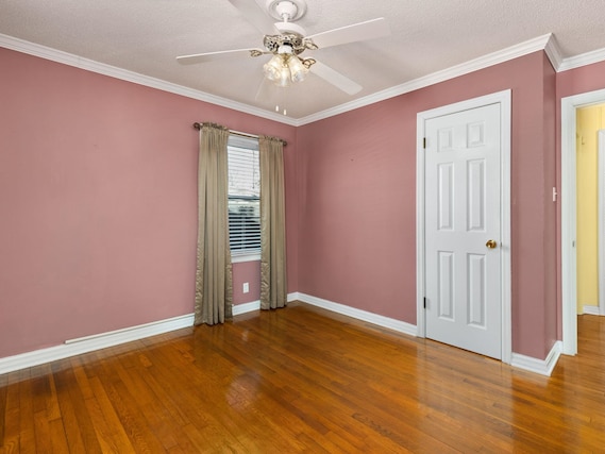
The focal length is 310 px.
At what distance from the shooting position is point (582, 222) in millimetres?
3870

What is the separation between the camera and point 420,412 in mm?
1971

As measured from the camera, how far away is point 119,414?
1.93 meters

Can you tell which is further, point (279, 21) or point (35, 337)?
point (35, 337)

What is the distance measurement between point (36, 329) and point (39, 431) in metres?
1.08

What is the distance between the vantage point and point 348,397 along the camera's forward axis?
6.99 ft

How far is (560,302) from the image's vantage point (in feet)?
9.07

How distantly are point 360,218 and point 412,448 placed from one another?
7.99ft

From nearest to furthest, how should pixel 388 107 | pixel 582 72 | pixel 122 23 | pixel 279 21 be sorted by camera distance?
1. pixel 279 21
2. pixel 122 23
3. pixel 582 72
4. pixel 388 107

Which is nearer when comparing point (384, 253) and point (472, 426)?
point (472, 426)

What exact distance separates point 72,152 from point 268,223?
2.14m

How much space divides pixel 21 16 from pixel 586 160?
556 centimetres

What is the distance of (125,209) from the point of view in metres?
3.00

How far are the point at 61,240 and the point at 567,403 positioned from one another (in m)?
3.98

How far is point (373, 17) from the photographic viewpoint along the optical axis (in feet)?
6.90

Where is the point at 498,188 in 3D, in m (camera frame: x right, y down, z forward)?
(1.64, -0.32, 2.63)

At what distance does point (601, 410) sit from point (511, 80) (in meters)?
2.43

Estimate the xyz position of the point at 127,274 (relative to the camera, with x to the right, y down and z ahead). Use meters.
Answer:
(-1.72, 0.47, 3.01)

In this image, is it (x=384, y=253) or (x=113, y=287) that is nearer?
(x=113, y=287)

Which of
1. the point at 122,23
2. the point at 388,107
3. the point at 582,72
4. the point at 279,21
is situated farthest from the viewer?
the point at 388,107

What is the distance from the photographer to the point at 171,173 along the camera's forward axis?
330 cm

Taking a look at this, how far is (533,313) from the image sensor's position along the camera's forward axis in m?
2.49

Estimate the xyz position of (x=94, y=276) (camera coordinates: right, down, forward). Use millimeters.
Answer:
(-1909, 458, 2813)
